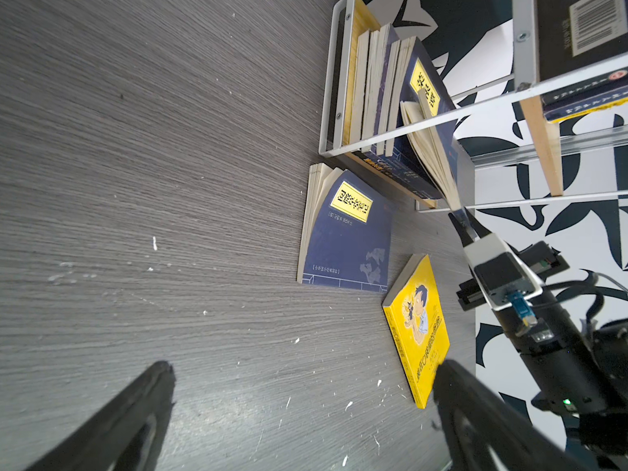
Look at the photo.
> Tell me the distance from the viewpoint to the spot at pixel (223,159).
about 24.2 cm
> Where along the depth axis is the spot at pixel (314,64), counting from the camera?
about 33.3 cm
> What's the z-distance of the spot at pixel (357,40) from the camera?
about 33.4 cm
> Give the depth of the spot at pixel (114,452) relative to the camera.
about 7.2 cm
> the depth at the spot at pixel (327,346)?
about 34.0 cm
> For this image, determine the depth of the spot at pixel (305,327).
about 31.4 cm
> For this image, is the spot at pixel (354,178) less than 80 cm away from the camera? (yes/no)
yes
